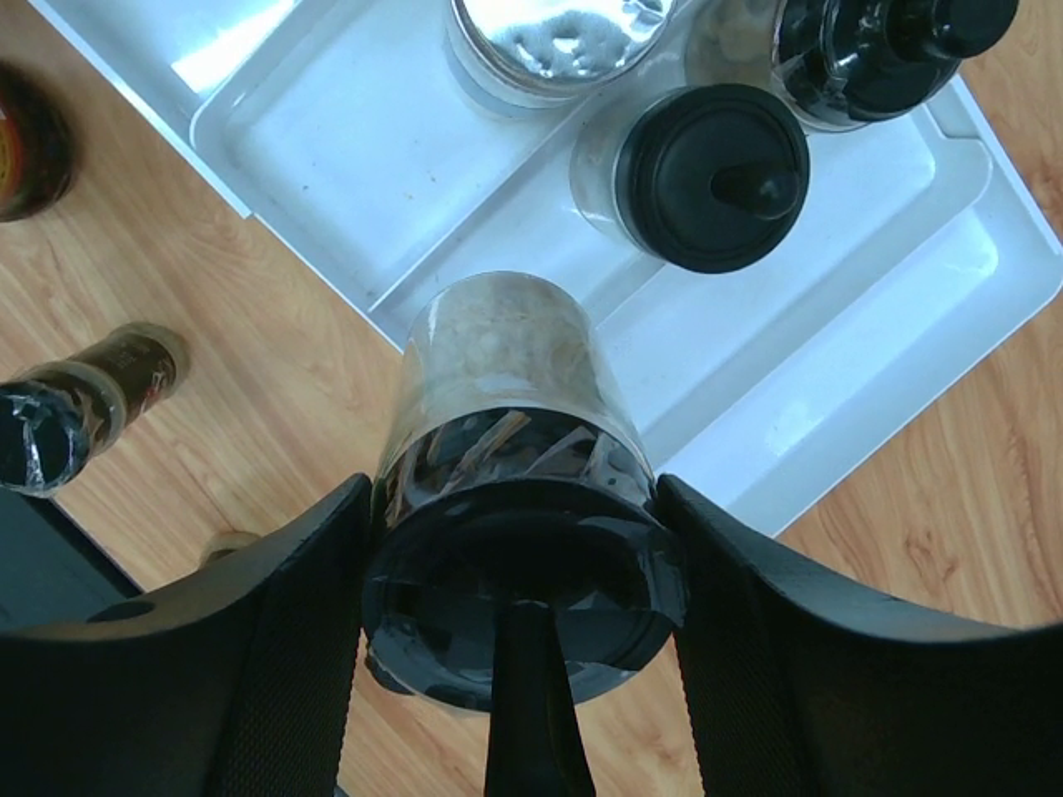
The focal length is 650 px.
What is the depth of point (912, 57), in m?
0.20
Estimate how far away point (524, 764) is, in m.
0.08
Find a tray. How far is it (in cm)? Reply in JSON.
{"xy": [766, 374], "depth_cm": 35.8}
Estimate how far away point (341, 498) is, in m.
0.12
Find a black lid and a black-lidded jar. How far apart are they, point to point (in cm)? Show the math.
Black lid: pixel (715, 165), depth ≈ 21.0 cm
Black-lidded jar: pixel (68, 407), depth ≈ 22.6 cm
Offset across the image ≈ 23.8 cm
Depth offset = 22.6 − 21.0 = 1.6 cm
Distance = √(offset across the image² + depth offset²) = √(23.8² + 1.6²) = 23.9 cm
